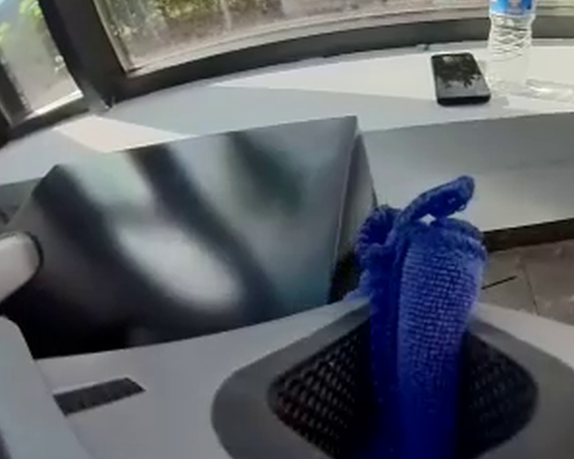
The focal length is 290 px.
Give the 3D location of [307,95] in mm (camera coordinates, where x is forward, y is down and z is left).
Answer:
(479, -227, -24)

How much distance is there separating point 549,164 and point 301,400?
1.578 feet

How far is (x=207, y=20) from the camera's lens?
668 mm

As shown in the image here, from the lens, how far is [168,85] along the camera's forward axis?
0.746 m

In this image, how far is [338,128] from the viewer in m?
0.216

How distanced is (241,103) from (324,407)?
0.539 metres

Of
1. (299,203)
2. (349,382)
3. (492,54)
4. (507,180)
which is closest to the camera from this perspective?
(349,382)

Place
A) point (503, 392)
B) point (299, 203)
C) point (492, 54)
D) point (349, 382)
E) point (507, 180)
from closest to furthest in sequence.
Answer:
point (503, 392) < point (349, 382) < point (299, 203) < point (492, 54) < point (507, 180)

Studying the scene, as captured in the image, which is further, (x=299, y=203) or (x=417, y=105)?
(x=417, y=105)

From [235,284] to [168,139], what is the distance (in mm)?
462

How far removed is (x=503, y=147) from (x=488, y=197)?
0.390 feet

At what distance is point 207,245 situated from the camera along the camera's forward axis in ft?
0.625

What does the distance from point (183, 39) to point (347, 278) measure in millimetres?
840

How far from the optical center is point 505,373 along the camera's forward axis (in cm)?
6.1

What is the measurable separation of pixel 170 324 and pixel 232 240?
5.7 centimetres

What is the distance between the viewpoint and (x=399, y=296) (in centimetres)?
8.3

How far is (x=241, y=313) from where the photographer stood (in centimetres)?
15.4

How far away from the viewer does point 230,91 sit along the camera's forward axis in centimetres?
59.5

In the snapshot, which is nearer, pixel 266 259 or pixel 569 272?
pixel 266 259

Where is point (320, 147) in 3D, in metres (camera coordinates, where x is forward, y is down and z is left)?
(0.209, -0.058, -0.022)

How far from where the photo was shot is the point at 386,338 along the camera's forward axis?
0.285ft

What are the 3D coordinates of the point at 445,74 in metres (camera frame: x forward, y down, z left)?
(0.368, -0.244, -0.238)

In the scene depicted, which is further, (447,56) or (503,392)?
(447,56)
